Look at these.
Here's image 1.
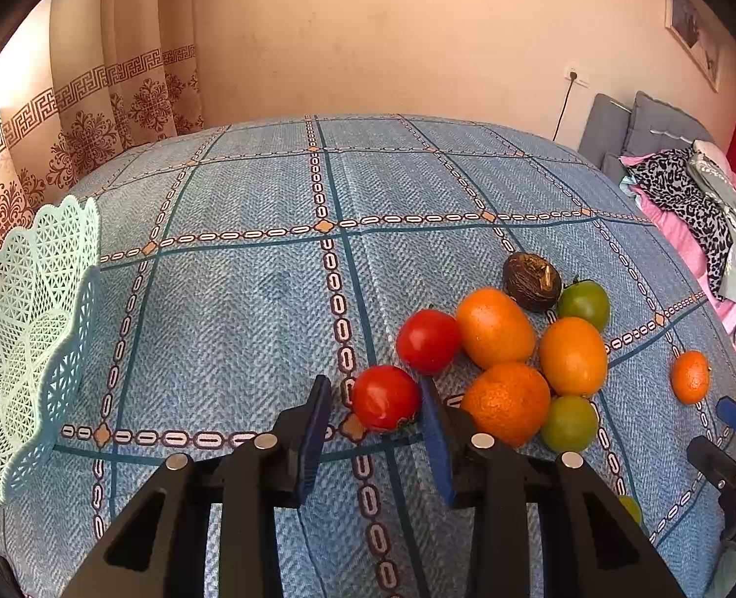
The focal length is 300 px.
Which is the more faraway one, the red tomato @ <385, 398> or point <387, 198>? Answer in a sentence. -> Point <387, 198> is deeper.
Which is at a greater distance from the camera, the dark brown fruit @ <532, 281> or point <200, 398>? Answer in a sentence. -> My answer is the dark brown fruit @ <532, 281>.
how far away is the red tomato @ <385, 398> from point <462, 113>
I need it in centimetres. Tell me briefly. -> 123.8 cm or so.
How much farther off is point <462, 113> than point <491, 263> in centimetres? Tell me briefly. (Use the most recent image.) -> Roughly 80.8 cm.
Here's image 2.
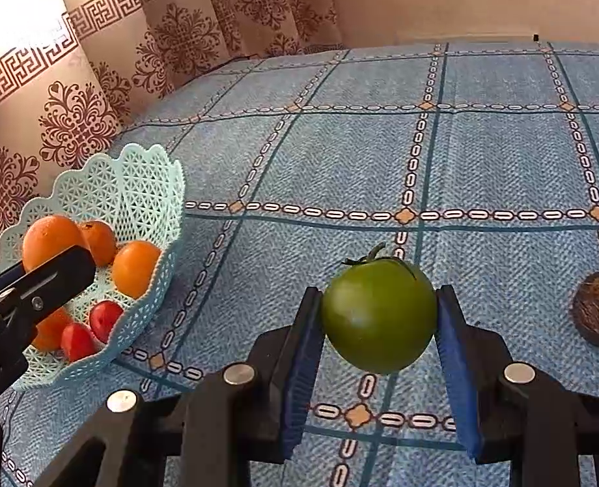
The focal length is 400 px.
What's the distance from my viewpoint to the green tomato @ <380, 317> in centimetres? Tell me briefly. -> About 10.6 cm.
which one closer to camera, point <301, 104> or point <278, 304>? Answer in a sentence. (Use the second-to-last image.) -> It's point <278, 304>.
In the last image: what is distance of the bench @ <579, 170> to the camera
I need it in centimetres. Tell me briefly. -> Around 22.2 cm.
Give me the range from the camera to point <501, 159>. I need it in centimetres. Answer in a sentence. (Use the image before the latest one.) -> It's 30.7 cm away.
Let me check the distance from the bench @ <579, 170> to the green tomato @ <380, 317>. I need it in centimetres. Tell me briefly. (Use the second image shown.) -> Somewhere around 21.4 cm.
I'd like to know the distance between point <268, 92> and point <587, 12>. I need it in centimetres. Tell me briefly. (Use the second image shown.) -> Close to 96.8 cm.
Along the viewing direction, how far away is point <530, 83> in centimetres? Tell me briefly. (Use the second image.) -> Depth: 31.0 cm.
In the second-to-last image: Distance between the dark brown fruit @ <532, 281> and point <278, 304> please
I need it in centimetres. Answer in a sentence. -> It's about 14.2 cm.
